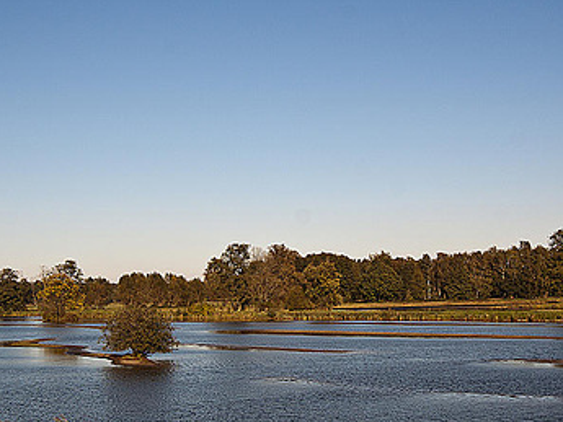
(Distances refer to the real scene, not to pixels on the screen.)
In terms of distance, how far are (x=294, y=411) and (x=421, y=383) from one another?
13915mm

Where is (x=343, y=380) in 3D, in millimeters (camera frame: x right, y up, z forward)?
(4085, -11214, 48939)

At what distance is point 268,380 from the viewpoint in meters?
49.3

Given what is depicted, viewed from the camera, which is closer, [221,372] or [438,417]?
[438,417]

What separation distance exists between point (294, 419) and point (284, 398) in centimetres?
758

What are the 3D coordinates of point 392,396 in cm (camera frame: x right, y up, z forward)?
(601, -1010, 4016)

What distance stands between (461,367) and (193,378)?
20.2 metres

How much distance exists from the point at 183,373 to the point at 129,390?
9.24m

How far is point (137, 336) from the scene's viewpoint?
203 ft

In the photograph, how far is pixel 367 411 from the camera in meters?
34.8

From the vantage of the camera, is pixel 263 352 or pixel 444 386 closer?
pixel 444 386

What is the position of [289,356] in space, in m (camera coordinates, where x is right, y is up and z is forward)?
(0.77, -13.72, 70.02)

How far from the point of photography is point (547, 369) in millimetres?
53639

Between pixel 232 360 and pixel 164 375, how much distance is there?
1226 centimetres

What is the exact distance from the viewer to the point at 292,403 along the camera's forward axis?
37.8m

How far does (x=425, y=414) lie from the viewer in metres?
33.4

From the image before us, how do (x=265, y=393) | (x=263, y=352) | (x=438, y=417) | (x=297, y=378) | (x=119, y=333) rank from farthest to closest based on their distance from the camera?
(x=263, y=352), (x=119, y=333), (x=297, y=378), (x=265, y=393), (x=438, y=417)

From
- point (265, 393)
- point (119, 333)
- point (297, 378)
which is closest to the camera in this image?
point (265, 393)

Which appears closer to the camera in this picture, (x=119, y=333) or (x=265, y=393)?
(x=265, y=393)

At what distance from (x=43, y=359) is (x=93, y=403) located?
3043 cm

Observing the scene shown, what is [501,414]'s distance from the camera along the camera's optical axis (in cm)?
3334

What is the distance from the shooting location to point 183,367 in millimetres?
58160

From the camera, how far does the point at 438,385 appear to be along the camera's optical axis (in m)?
45.1
